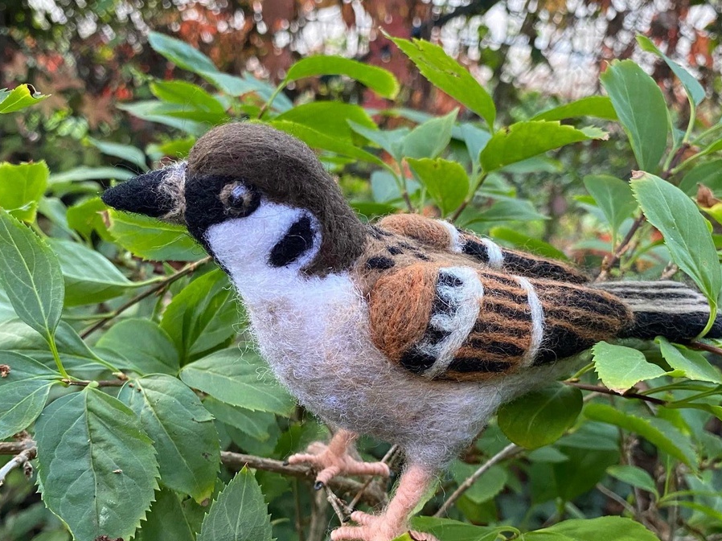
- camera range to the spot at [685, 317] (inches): 7.4
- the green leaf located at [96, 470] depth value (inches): 6.5
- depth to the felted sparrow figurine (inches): 6.7
